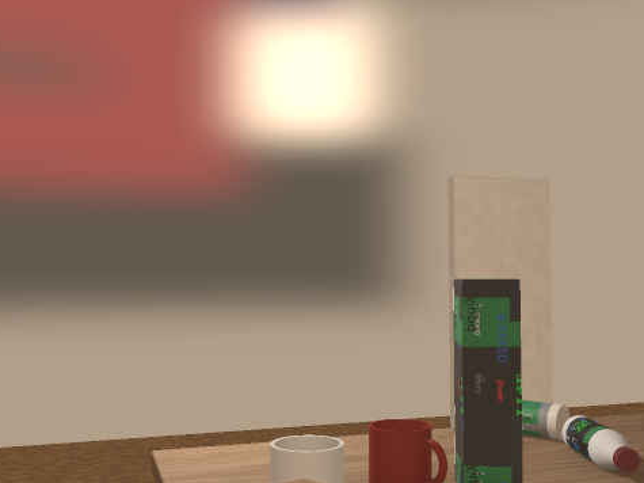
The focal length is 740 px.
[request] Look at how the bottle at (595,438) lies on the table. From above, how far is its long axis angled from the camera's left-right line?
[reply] 88°
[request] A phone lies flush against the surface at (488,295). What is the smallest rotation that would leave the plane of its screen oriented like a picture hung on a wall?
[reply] 0°
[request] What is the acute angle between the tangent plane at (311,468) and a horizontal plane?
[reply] 89°
